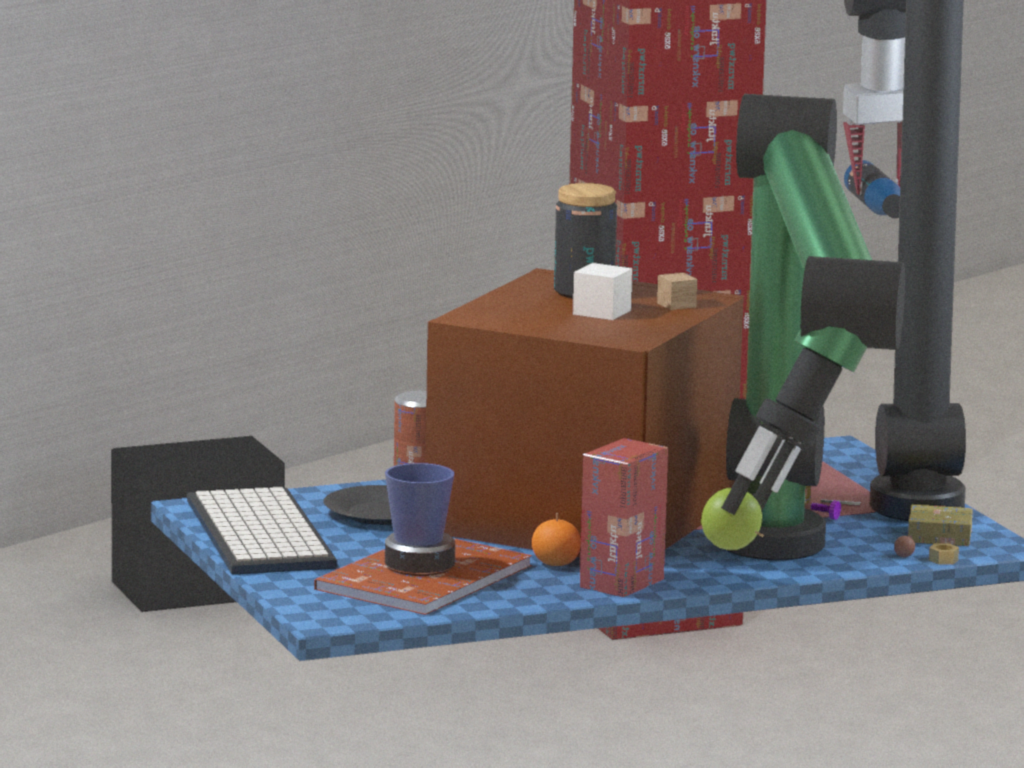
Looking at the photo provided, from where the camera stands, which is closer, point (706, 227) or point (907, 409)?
point (907, 409)

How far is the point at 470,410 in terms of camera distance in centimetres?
524.5

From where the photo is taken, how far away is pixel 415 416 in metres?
5.440

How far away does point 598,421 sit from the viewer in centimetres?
517.3

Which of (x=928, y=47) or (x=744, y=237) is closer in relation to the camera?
(x=928, y=47)

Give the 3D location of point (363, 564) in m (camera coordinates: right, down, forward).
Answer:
(-0.179, 0.217, 5.143)

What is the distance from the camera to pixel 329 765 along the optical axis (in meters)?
6.909

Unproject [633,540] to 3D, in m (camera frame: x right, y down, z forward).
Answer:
(0.144, 0.186, 5.079)

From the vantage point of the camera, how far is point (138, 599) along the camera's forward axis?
300.53 inches

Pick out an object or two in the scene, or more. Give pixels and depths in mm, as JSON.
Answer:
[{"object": "cup", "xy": [419, 502], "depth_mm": 5081}, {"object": "bolt", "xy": [830, 509], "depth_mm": 5390}]

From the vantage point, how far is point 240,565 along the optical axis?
5.134m

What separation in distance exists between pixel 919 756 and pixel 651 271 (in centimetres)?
98.4

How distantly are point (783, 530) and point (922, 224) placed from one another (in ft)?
1.419

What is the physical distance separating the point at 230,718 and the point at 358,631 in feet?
7.231

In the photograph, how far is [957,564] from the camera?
17.183ft

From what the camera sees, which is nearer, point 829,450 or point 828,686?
point 829,450

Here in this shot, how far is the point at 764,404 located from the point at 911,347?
1.694ft

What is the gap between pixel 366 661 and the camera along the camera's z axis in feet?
24.291
